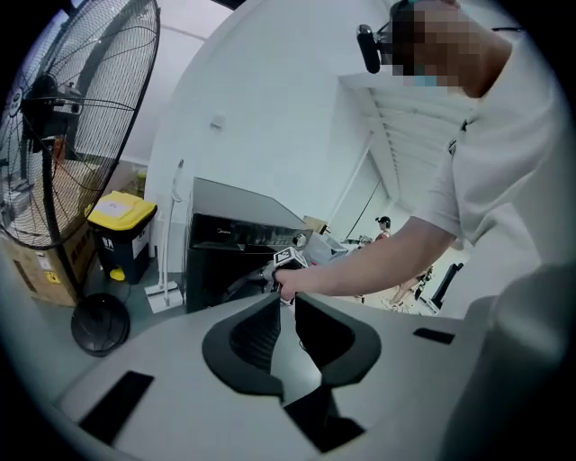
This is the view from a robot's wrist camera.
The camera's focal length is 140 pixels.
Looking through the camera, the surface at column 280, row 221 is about 25 inches away.
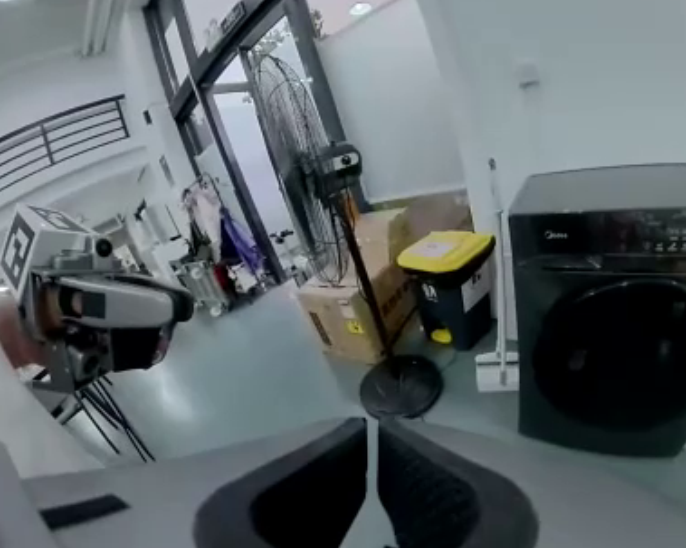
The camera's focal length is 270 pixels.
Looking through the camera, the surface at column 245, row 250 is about 118 inches away.
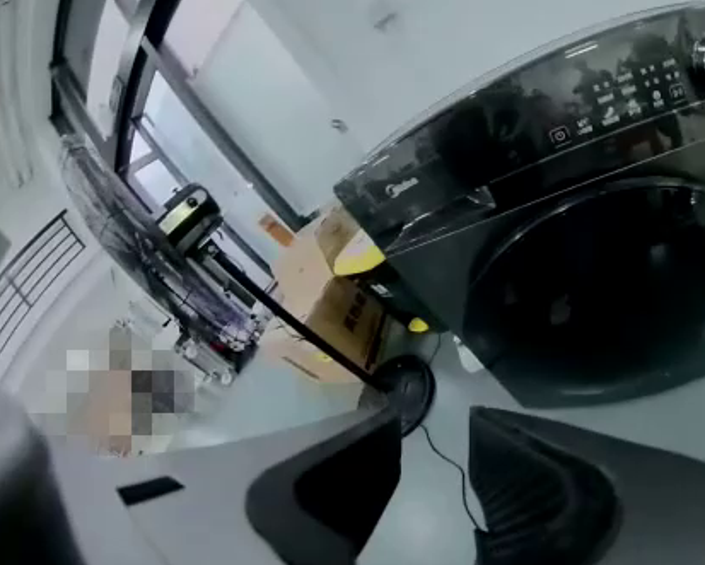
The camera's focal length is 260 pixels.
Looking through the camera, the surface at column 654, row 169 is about 5 inches away.
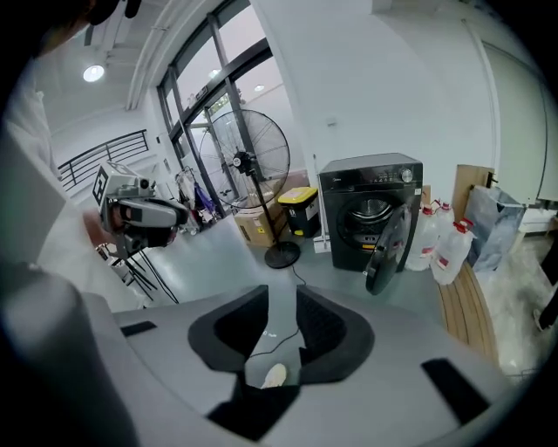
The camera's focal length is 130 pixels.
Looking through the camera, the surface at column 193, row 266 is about 71 inches away.
